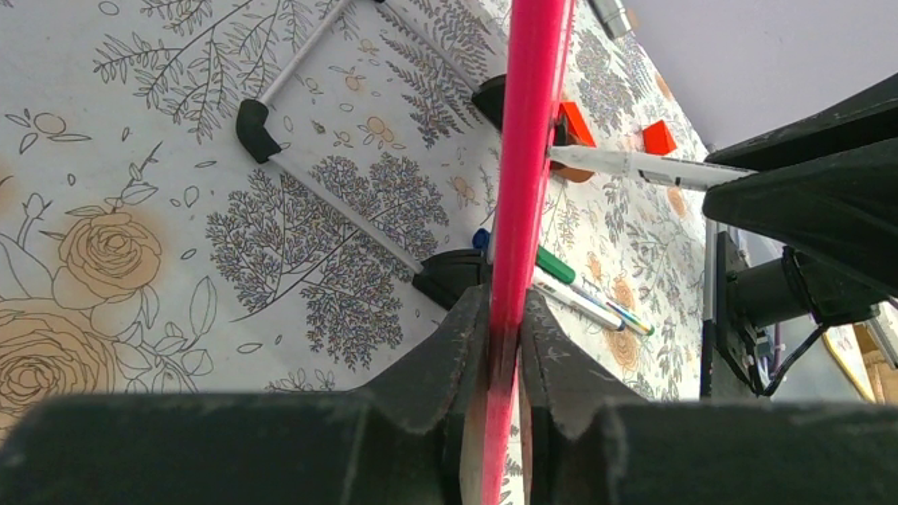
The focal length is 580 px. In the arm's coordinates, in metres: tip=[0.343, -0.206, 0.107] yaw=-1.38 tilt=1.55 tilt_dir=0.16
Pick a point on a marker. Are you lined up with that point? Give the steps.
Marker: pixel (686, 175)
Spot straight below the gripper: (298, 397)
Offset right in the picture ≈ 0.053 m
Offset up in the picture ≈ 0.059 m
Picture right, in the arm's axes = (cos(yaw), sin(yaw)) = (cos(-1.38), sin(-1.38)) = (0.190, -0.982)
Picture up, in the arm's axes = (-sin(yaw), cos(yaw)) = (0.982, 0.190)
Move = offset right · picture right + offset up · picture up = 0.053 · (0.190, -0.982) + 0.059 · (0.982, 0.190) = (0.068, -0.041) m
New position = tip + move = (0.343, -0.206) + (0.068, -0.041) = (0.411, -0.247) m
Distance to move = √(0.068² + (-0.041)²) = 0.079 m
Lined up (within 0.02 m)? 0.079 ≥ 0.02, so no
